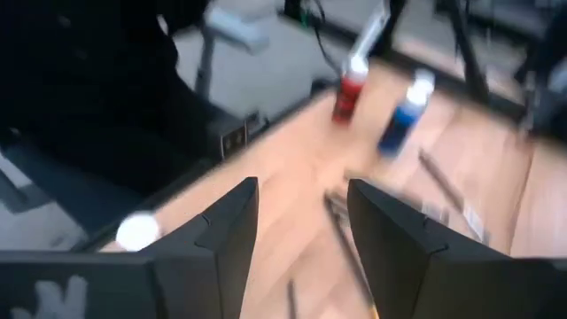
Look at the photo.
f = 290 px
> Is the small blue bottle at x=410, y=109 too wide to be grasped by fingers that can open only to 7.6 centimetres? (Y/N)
N
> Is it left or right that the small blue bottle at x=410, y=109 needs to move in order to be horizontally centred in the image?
Left
